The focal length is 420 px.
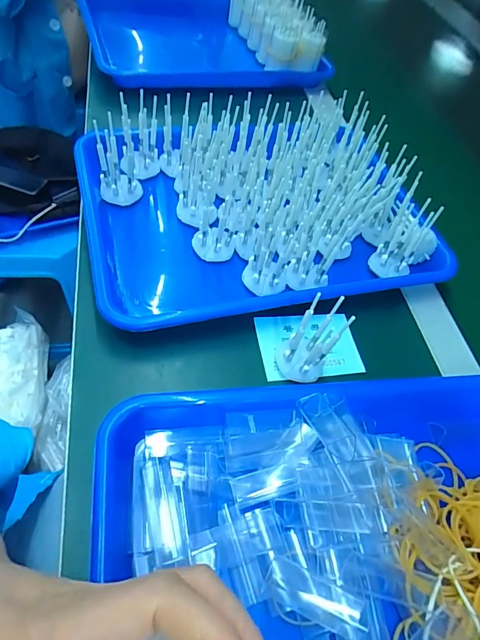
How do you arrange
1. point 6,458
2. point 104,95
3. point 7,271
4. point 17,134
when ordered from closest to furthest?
point 6,458, point 104,95, point 7,271, point 17,134

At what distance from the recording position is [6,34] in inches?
32.01

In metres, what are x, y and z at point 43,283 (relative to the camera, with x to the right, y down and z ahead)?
(-0.591, -0.110, 1.265)

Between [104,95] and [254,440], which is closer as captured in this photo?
[254,440]

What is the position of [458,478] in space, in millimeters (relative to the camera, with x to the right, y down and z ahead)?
(157, 114, 302)

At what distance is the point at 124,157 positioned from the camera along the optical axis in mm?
433

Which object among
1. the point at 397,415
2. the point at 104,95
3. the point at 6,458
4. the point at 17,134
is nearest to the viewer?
the point at 6,458

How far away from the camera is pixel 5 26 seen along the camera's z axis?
803 millimetres

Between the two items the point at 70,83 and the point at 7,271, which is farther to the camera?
the point at 70,83

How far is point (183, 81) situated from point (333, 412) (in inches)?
19.24

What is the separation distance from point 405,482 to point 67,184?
869 millimetres

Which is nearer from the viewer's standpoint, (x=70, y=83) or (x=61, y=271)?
(x=61, y=271)

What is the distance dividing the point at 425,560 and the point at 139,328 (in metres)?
0.236

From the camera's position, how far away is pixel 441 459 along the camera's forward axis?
1.011 feet

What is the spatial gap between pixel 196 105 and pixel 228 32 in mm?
248

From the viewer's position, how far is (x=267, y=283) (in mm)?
374

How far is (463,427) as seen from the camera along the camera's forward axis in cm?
32.3

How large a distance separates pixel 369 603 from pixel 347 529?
0.041m

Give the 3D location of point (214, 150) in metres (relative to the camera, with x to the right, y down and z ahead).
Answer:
(-0.025, -0.166, 0.413)

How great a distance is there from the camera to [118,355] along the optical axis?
335 mm

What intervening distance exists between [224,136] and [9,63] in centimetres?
74.5

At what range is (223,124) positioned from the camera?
1.294ft

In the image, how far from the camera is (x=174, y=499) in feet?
0.888
